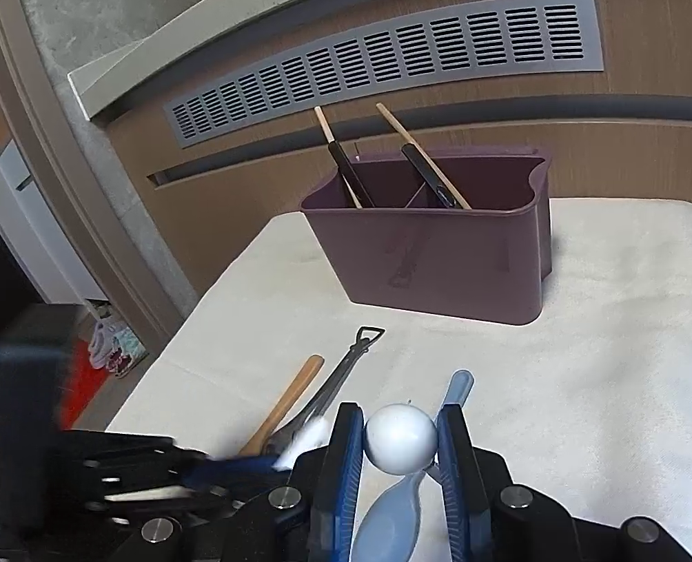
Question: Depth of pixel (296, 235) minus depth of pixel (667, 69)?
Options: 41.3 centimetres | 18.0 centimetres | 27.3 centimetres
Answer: 27.3 centimetres

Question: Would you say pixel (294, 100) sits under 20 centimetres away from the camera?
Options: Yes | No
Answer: No

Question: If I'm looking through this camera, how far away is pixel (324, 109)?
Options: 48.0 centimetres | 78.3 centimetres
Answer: 48.0 centimetres

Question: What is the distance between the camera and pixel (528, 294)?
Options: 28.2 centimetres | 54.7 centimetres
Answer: 28.2 centimetres

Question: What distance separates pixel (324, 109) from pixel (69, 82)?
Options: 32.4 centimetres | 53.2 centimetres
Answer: 53.2 centimetres

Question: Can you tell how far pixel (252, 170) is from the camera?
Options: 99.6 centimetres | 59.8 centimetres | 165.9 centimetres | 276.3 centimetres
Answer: 59.8 centimetres

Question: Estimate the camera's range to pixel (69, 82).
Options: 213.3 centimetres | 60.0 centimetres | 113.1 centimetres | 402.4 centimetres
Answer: 60.0 centimetres

